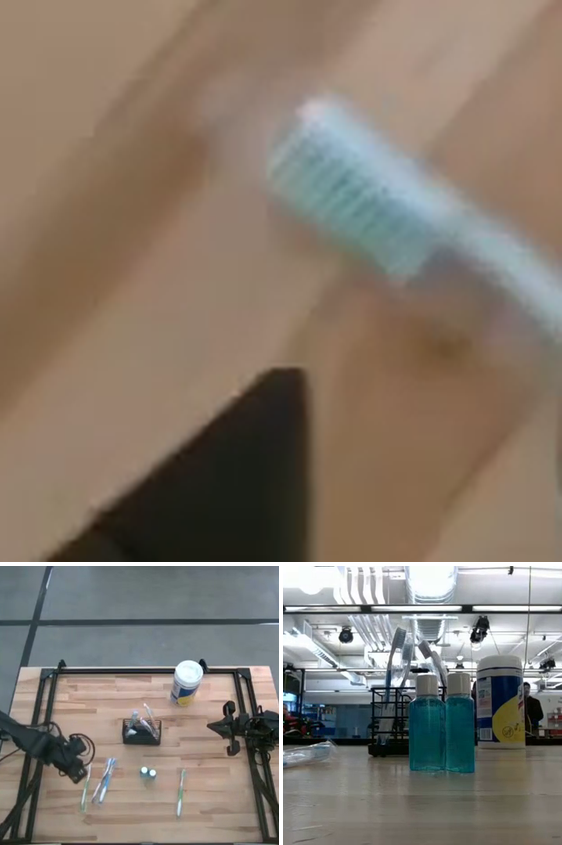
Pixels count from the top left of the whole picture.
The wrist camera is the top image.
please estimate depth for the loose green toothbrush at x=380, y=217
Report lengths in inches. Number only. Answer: 8.5
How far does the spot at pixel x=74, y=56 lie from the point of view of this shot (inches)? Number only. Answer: 8.1
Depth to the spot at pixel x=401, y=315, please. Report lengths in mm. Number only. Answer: 221
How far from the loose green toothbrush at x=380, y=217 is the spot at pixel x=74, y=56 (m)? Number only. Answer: 0.063
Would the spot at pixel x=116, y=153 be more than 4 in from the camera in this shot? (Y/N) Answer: Y
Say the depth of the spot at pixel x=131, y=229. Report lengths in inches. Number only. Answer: 8.3
